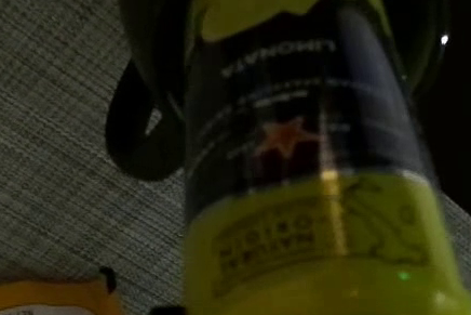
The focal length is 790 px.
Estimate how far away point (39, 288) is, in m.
0.43
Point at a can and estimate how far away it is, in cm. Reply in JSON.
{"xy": [334, 314], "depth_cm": 13.1}
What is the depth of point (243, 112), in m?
0.16
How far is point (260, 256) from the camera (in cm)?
14.1
